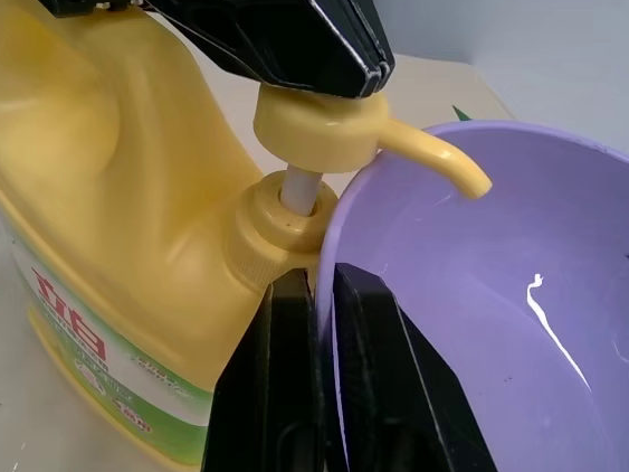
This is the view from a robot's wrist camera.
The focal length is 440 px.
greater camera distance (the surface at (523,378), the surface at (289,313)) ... The surface at (523,378)
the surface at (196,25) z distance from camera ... 79 mm
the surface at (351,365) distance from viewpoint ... 71 mm
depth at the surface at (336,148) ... 89 mm
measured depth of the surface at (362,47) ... 76 mm
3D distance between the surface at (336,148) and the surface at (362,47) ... 20 mm
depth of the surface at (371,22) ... 80 mm
